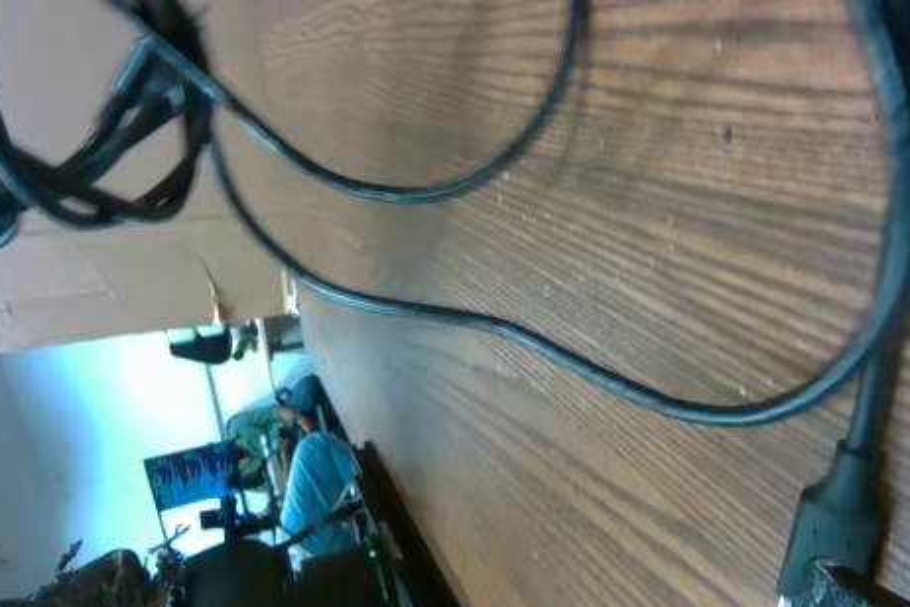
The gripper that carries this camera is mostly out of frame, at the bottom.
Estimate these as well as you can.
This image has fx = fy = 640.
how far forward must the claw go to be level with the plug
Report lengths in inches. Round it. 1
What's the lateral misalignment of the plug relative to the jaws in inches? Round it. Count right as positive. 3
